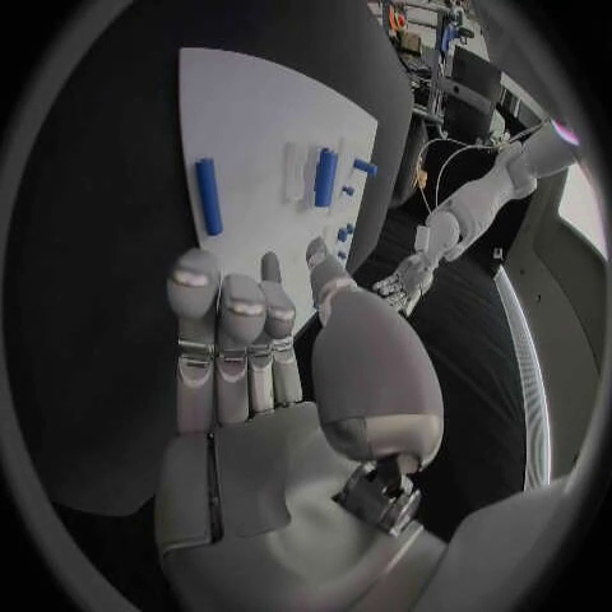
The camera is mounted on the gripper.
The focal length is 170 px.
Compute the depth of the spot at pixel (240, 255) in camera coordinates. [centimeters]
Answer: around 18.2cm
For the log: distance between the spot at pixel (244, 260) and the spot at pixel (162, 282)? [centimeters]
Answer: around 9.2cm
Measure the spot at pixel (240, 255) to the spot at pixel (160, 287), straight line. [centimeters]
Answer: around 8.9cm
